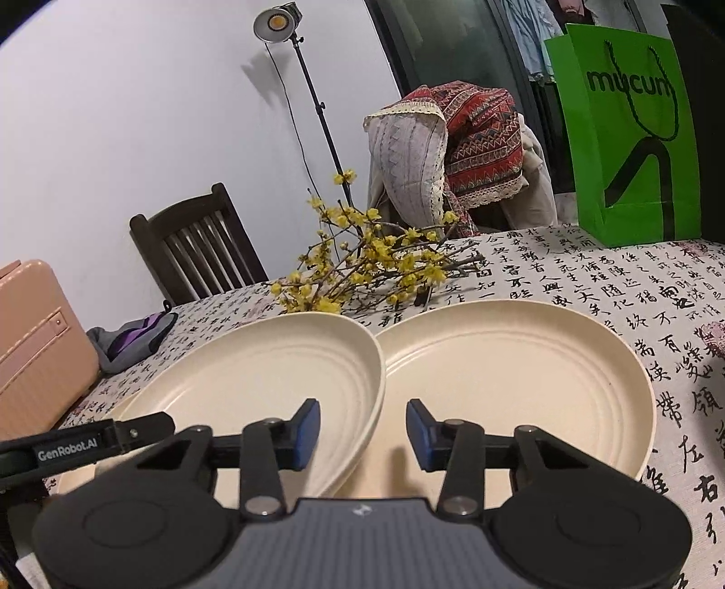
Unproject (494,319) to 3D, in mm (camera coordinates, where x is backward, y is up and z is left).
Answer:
(-238, 5, -96)

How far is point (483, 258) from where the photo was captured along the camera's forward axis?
381mm

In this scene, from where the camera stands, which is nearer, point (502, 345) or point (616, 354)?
point (616, 354)

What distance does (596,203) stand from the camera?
321mm

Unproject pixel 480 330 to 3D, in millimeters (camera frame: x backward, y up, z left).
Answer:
(-239, -3, -85)

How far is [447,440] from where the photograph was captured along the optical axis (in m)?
0.092

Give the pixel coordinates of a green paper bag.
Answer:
(630, 137)

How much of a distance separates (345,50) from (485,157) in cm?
115.5

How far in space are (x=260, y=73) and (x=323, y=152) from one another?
57.3 centimetres

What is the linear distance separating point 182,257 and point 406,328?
0.785 m

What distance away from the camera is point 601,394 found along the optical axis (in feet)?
0.522

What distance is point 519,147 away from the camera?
29.21 inches

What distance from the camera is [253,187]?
1.221m

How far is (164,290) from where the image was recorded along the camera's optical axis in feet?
2.529

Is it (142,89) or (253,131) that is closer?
(142,89)

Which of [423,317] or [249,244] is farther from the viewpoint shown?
[249,244]

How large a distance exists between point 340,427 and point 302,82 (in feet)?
5.623

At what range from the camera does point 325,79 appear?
133.3 centimetres
